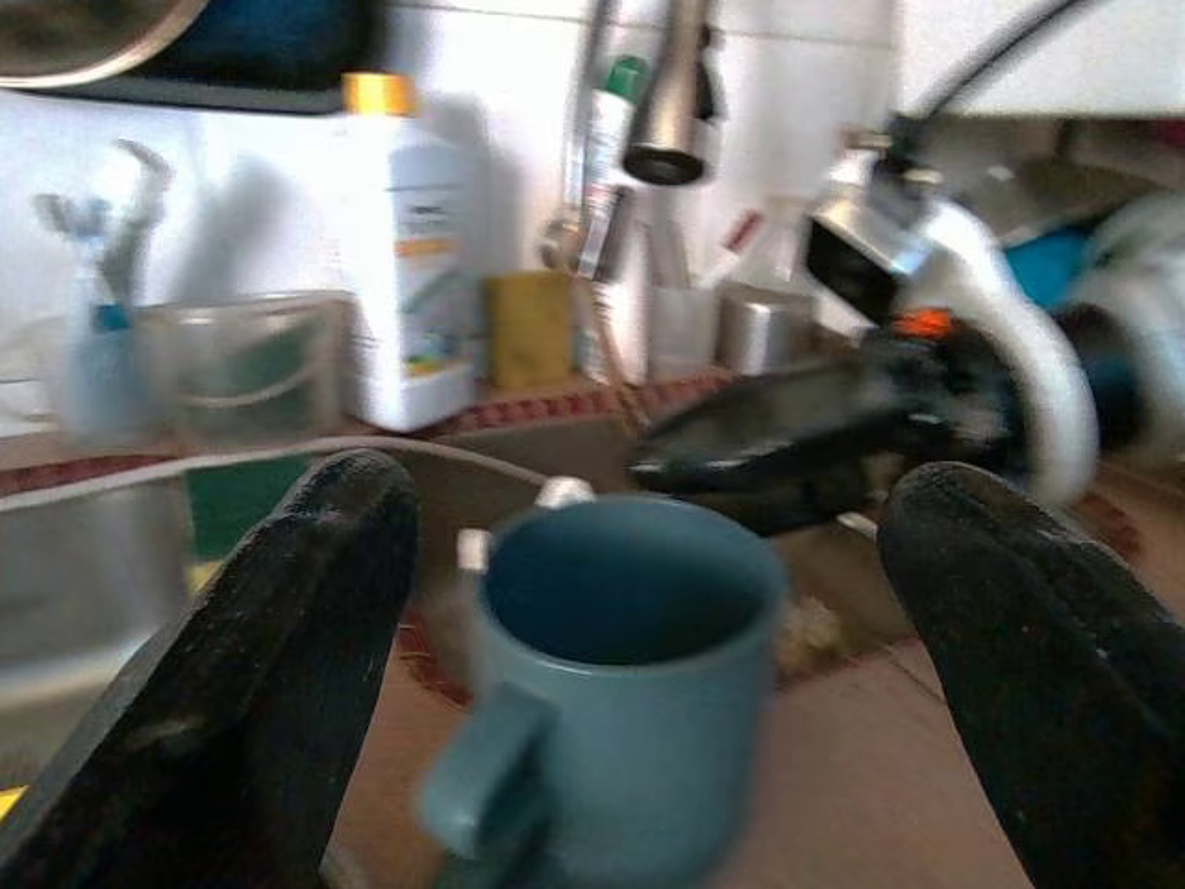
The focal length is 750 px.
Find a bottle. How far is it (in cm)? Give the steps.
Location: (404, 176)
Opposite edges: (400, 76), (414, 428)
Apparent span = sqrt((414 - 400)^2 + (428 - 76)^2) = 352 px
Physical span: about 22.0 cm
Distance from the camera = focal length * physical span / apparent span = 750 * 22.0 / 352 = 46.9 cm
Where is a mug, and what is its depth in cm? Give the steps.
Location: (598, 767)
Opposite edges: (476, 675), (753, 735)
Apparent span = sqrt((753 - 476)^2 + (735 - 675)^2) = 283 px
Physical span: about 7.1 cm
Distance from the camera = focal length * physical span / apparent span = 750 * 7.1 / 283 = 18.8 cm
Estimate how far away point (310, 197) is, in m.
0.521
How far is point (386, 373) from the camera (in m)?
0.492
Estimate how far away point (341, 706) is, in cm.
7.6
